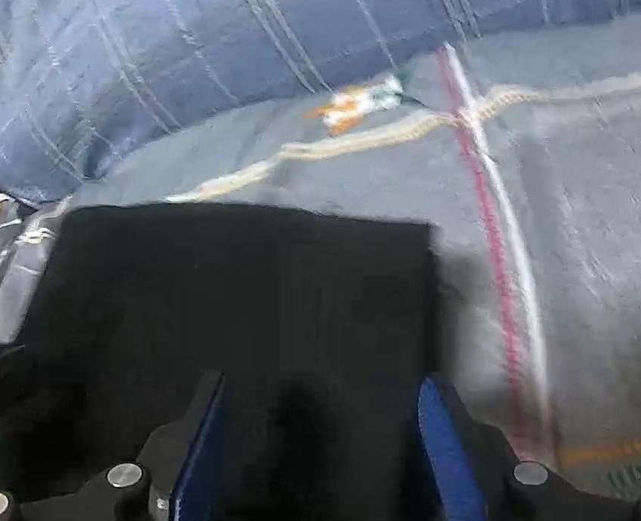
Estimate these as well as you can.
Range to the spot at (x=216, y=340) in mm?
The depth at the spot at (x=216, y=340) is 160 millimetres.
Compute the norm of the vector from the spot at (x=216, y=340) to the spot at (x=565, y=189). I need it in mm.
The real-world distance between the spot at (x=216, y=340) and the spot at (x=565, y=189) is approximately 169 millimetres.
Along the viewing direction, how far away is the spot at (x=124, y=96) in mm?
Seen from the camera, the spot at (x=124, y=96) lies at a depth of 447 millimetres.
how far is it the spot at (x=65, y=394) to the spot at (x=268, y=166)
I need it in mm.
The straight-line distance between the spot at (x=65, y=394) and the spot at (x=268, y=166) is 210 millimetres.
how much behind the spot at (x=65, y=394) is the spot at (x=455, y=45)
I need it in mm.
The distance from the camera to the spot at (x=455, y=45) exceeds that to the spot at (x=65, y=394) by 209 millimetres.
Depth comparison between the spot at (x=565, y=189) and the spot at (x=268, y=166): which is farther?
Of the spot at (x=565, y=189) and the spot at (x=268, y=166), the more remote from the camera is the spot at (x=268, y=166).
Could you estimate how far the spot at (x=246, y=432) is from the camera in mm?
Seen from the camera, the spot at (x=246, y=432) lies at a depth of 142 millimetres.
